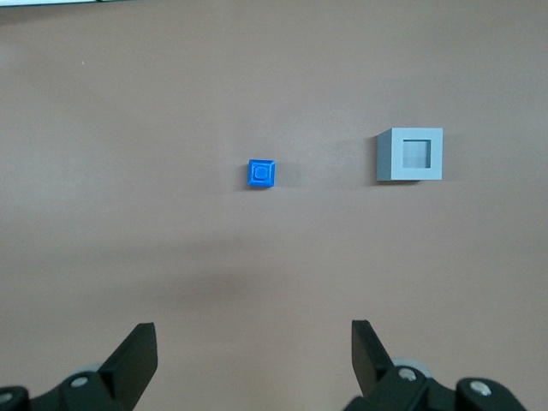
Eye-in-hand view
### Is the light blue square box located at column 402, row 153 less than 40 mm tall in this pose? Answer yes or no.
No.

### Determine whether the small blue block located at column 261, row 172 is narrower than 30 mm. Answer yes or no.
No.

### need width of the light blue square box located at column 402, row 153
112 mm.

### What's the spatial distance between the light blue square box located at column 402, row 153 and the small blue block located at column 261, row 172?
252 mm.

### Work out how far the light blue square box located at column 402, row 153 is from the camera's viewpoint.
582 mm.

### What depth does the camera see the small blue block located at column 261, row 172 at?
576 mm.

